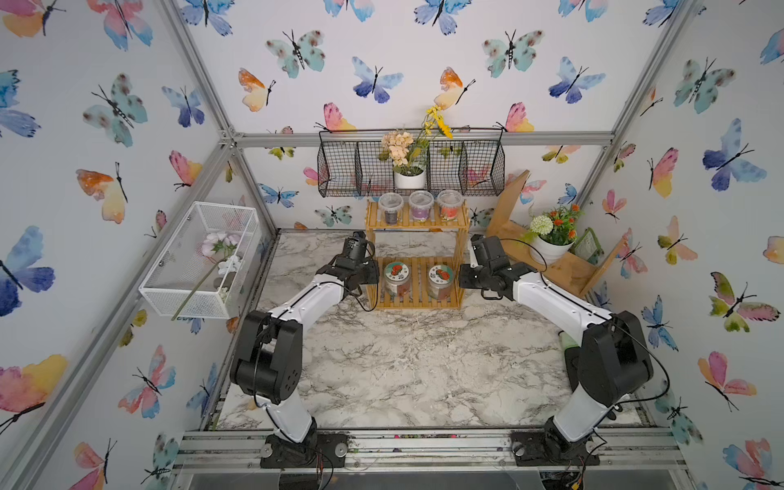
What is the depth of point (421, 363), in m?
0.897
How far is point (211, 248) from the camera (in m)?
0.736
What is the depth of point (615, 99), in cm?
88.9
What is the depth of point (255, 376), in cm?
47.6
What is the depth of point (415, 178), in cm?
92.5
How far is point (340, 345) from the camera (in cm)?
93.2
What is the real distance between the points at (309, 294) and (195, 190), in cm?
47.4
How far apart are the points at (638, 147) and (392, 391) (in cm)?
99.2
